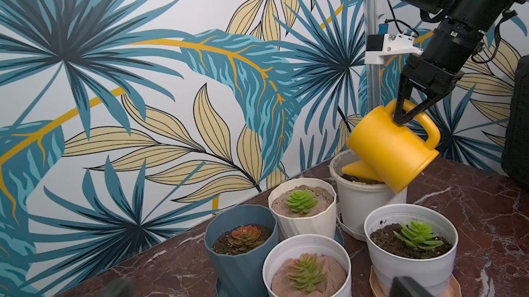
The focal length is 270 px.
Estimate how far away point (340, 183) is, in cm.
54.8
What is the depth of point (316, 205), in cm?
54.3
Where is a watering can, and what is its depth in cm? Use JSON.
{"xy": [393, 151], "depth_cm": 44.1}
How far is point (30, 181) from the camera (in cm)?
56.6
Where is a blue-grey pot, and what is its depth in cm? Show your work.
Pixel: (238, 269)
Edges: (213, 265), (278, 242)
Apparent size = √((278 - 213)² + (265 - 242)²) = 69 px
Actual size ≈ 11.5 cm
Distance = focal length · actual size / apparent size = 270 · 11.5 / 69 = 45.0 cm
